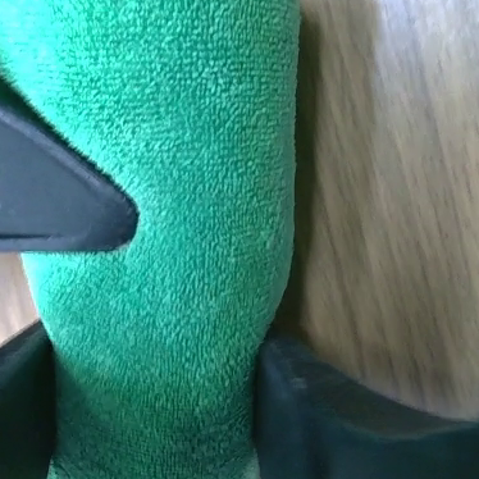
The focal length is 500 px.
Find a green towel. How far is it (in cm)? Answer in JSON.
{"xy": [155, 55], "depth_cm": 9.1}
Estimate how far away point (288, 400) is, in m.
0.089
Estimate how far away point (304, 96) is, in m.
0.121
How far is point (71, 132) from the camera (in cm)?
9.9
